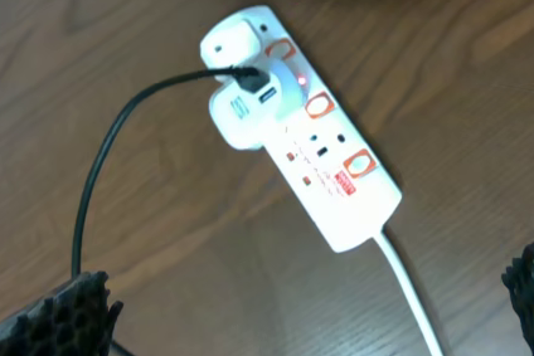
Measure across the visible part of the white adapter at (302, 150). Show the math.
Real span ≈ 20.5 cm
Edge pixels: (214, 26), (366, 239)
Span in pixels = √((366 − 214)² + (239 − 26)²) = 262 px
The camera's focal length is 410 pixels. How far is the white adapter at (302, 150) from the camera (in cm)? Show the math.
Depth = focal length × real span / span in pixels = 410 × 20.5 / 262 = 32.1 cm
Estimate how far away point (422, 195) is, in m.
0.31
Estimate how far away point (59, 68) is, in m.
0.40
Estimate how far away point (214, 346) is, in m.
0.34
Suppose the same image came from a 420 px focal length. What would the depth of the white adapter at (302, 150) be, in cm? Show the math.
Depth = focal length × real span / span in pixels = 420 × 20.5 / 262 = 32.9 cm
